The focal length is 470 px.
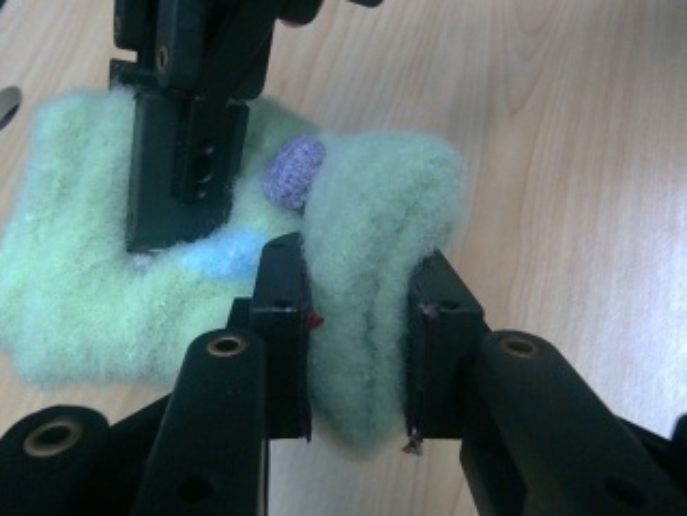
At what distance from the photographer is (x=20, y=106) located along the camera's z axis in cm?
35.1

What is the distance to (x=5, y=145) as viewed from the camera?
0.337 m

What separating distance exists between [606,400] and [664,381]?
0.019m

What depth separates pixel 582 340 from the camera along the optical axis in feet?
0.589

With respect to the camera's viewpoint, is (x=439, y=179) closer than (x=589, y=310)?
Yes

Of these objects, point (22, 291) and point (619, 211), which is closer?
point (22, 291)

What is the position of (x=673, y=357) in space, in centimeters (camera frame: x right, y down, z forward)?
(11.3, 3.5, 17.0)

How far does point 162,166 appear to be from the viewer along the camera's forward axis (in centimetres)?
9.0

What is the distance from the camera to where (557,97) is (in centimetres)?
22.0

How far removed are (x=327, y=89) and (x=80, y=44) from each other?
0.238 metres

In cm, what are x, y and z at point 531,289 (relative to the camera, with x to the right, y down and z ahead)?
(7.4, 1.2, 19.1)

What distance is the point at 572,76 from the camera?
0.728 feet

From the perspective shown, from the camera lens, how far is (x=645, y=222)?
0.189m

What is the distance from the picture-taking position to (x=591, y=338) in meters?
0.179

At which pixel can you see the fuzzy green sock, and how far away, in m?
(172, 282), 0.092 m

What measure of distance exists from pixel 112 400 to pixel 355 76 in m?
0.214

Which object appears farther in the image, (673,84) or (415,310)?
(673,84)
